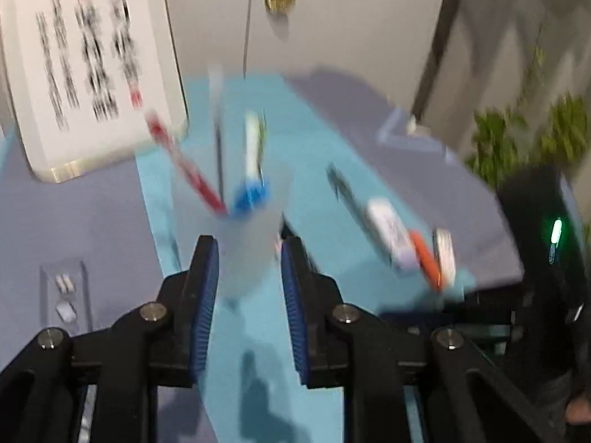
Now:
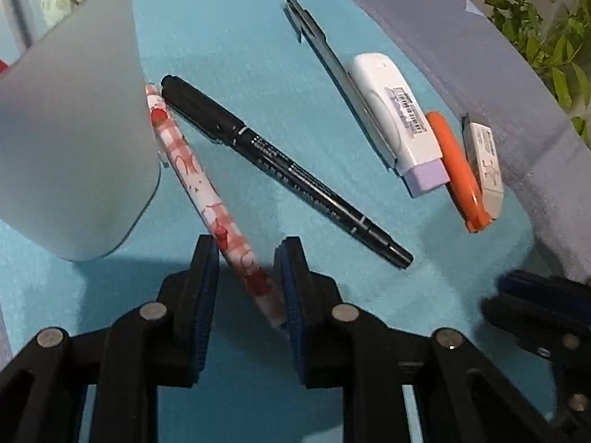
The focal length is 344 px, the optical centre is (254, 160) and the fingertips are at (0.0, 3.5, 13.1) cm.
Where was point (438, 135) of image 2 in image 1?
[415, 243]
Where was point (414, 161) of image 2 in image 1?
[399, 258]
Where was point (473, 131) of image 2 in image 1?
[437, 239]
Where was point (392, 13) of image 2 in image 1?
[393, 173]
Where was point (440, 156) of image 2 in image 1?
[415, 255]
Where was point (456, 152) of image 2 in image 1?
[426, 251]
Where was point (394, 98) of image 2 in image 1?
[390, 223]
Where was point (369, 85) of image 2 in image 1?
[375, 216]
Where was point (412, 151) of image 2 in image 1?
[398, 253]
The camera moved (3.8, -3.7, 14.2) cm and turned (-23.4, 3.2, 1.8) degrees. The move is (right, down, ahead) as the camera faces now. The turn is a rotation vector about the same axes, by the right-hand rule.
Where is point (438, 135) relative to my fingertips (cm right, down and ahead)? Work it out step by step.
In image 1: (415, 243)
Lens distortion: too large to triangulate
Depth ≈ 15.7 cm
Right of the camera ≈ 9.4 cm
Down from the camera ≈ -1.3 cm
From the fingertips = (right, down, depth) - fingertips = (9.4, -1.3, 15.7) - (0.0, 3.5, 13.1) = (9.4, -4.8, 2.6) cm
Between the fingers? no
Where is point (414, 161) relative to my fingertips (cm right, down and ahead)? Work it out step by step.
In image 1: (399, 258)
Lens distortion: too large to triangulate
Depth ≈ 14.3 cm
Right of the camera ≈ 7.3 cm
Down from the camera ≈ 0.0 cm
From the fingertips = (right, down, depth) - fingertips = (7.3, 0.0, 14.3) - (0.0, 3.5, 13.1) = (7.3, -3.5, 1.2) cm
Between the fingers? no
